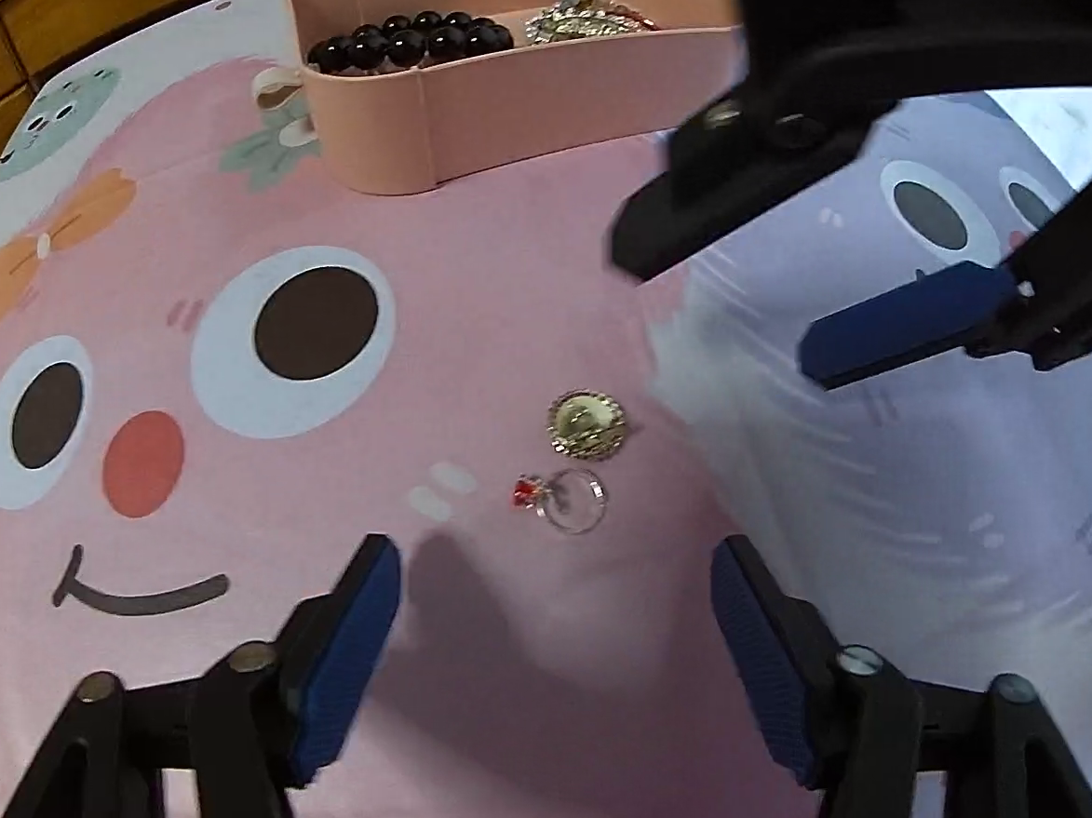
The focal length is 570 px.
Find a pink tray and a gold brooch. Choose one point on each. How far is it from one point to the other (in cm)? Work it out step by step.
Pink tray: pixel (404, 132), depth ≈ 16.6 cm
Gold brooch: pixel (586, 422), depth ≈ 15.1 cm
Offset in the image plane ≈ 10.8 cm
Depth offset = 16.6 - 15.1 = 1.5 cm
Distance = √(offset in the image plane² + depth offset²) = √(10.8² + 1.5²) = 10.9 cm
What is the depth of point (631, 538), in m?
0.14
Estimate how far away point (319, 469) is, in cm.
14.3
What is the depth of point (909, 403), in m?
0.16
